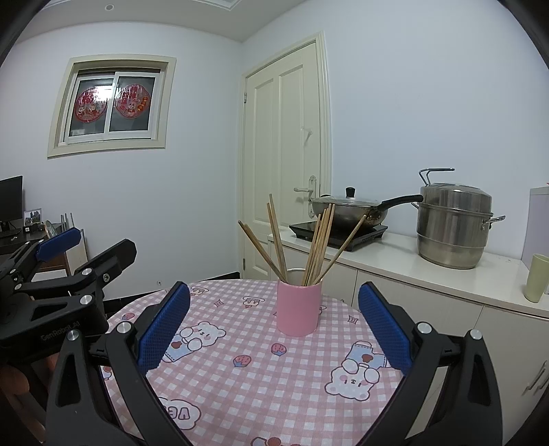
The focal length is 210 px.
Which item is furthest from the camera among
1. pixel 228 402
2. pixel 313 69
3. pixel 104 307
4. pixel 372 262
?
pixel 104 307

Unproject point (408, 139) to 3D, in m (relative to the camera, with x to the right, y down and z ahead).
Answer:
(0.622, -0.392, 0.779)

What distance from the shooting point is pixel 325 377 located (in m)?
0.246

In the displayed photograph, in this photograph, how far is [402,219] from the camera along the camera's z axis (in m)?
0.864

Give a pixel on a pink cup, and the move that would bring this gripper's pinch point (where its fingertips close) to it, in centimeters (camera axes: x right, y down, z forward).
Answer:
(298, 308), offset (4.1, 10.8, 21.1)

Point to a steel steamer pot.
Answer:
(453, 226)

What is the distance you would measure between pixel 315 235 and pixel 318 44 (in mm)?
1366

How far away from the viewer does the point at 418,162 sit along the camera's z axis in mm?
762

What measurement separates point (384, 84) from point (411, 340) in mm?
1169

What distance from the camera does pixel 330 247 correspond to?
0.687 m

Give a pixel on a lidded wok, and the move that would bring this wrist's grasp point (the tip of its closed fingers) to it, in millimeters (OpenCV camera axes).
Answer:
[350, 209], offset (258, -86, 557)

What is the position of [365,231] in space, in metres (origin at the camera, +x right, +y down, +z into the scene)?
(0.336, 0.026, 0.726)

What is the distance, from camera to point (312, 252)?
15.85 inches

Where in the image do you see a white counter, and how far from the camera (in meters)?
(429,271), 0.451 meters

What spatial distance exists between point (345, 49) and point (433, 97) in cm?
62.3

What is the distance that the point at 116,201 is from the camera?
1258 millimetres

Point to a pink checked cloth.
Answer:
[257,370]

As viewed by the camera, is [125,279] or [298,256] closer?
[298,256]

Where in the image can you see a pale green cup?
(535, 278)

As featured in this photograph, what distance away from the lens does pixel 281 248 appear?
381mm

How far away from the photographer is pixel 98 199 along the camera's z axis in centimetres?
116.0

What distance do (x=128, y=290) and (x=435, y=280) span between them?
1.897 metres

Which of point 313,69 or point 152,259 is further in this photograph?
point 152,259
